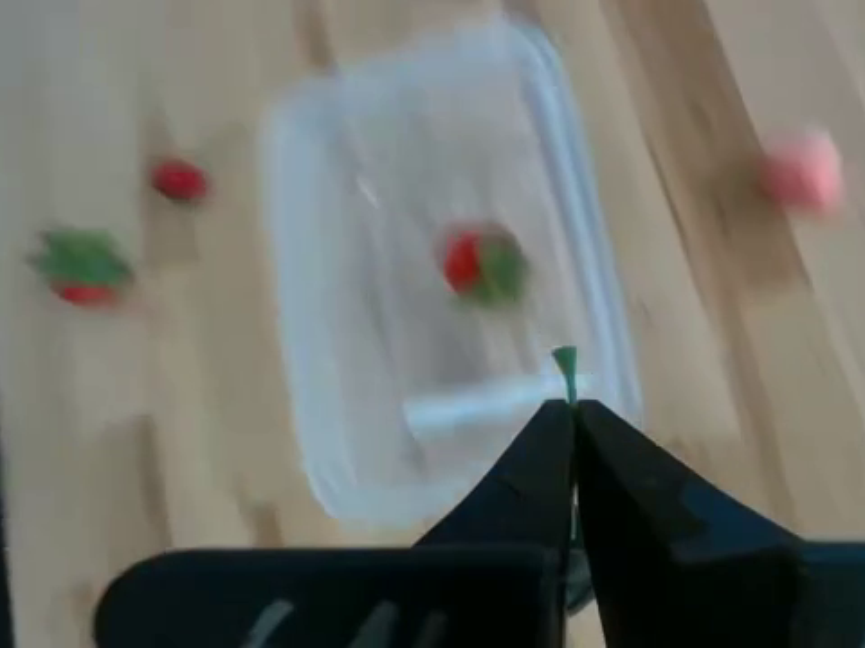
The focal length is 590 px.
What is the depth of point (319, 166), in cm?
26.0
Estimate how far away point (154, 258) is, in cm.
30.3
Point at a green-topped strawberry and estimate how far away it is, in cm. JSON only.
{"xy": [81, 263], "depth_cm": 28.6}
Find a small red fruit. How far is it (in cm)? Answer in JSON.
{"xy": [177, 177], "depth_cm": 29.3}
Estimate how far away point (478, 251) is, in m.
0.23
